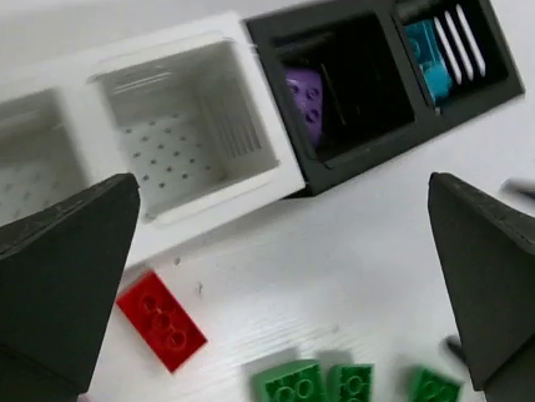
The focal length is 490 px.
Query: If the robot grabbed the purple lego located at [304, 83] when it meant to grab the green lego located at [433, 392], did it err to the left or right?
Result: left
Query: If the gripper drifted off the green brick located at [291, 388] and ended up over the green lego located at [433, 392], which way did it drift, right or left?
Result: right
